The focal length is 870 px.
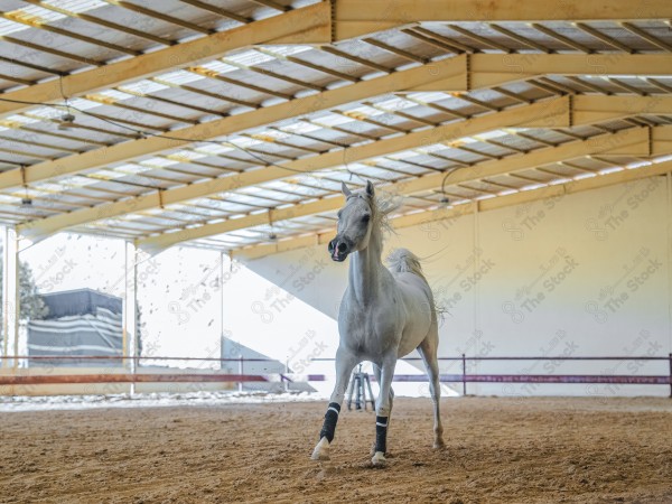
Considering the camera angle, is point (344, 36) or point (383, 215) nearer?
point (383, 215)

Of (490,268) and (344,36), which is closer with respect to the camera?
(344,36)

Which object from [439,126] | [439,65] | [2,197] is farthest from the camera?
[2,197]

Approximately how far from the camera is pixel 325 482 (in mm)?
6527

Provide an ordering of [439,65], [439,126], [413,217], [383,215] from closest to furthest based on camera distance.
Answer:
[383,215] → [439,65] → [439,126] → [413,217]

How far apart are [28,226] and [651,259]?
67.7 feet

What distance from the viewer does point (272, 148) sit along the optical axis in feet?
78.0

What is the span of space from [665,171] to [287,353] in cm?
1634

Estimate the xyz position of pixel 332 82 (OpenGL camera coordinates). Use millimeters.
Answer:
(-85, 3673, -18906)

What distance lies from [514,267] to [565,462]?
2272 cm

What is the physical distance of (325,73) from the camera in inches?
720

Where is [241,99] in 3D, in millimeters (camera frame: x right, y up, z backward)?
(-2105, 3400, -19422)

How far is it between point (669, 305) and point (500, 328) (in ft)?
19.0

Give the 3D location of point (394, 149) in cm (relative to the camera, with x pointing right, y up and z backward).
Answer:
(156, 272, -2322)

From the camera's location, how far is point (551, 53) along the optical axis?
17.4 metres

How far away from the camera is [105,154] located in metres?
21.8

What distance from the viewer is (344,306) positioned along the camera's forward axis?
8047mm

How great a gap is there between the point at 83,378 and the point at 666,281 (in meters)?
17.6

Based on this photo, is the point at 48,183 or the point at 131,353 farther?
the point at 131,353

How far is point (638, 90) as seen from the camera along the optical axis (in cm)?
2022

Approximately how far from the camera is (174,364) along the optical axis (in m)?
36.2

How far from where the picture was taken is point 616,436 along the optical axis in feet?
37.0

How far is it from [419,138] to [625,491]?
1729 centimetres
